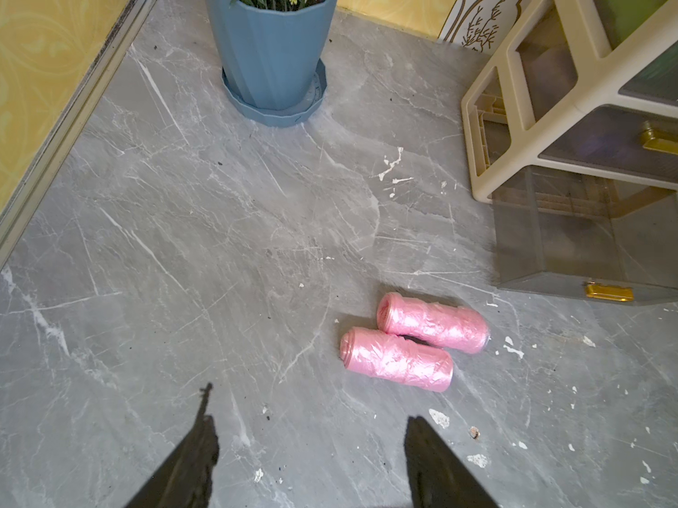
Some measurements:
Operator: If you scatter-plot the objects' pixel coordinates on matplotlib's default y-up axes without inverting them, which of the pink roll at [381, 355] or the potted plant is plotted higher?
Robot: the pink roll
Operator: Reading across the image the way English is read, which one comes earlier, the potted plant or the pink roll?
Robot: the potted plant
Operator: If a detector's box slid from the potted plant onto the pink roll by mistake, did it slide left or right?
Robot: right
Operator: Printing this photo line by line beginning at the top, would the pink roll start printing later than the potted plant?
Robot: yes
